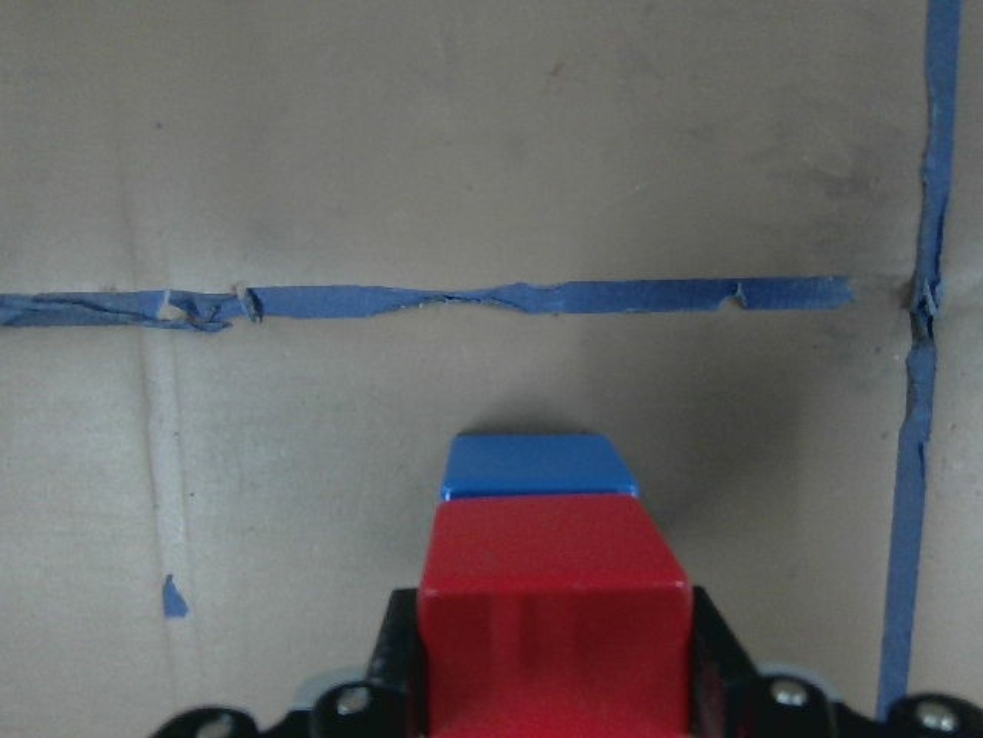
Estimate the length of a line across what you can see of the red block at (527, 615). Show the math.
True size: about 4.9 cm
Opposite edges: (418, 615), (690, 615)
Size in the image = 690 - 418 = 272 px
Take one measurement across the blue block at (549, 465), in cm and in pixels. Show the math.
True size: about 4.8 cm
Opposite edges: (445, 468), (622, 464)
Size in the image = sqrt((622 - 445)^2 + (468 - 464)^2) = 177 px
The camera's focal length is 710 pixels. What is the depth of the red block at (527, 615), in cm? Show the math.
Depth = focal length * true size / size in the image = 710 * 4.9 / 272 = 12.8 cm
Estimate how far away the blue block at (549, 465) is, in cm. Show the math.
Depth = focal length * true size / size in the image = 710 * 4.8 / 177 = 19.3 cm
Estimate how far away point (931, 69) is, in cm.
20.8
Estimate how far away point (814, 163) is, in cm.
21.3
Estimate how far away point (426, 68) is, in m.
0.21
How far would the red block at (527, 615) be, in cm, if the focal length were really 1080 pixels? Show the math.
Depth = focal length * true size / size in the image = 1080 * 4.9 / 272 = 19.5 cm
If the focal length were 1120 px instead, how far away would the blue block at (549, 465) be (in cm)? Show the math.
Depth = focal length * true size / size in the image = 1120 * 4.8 / 177 = 30.4 cm
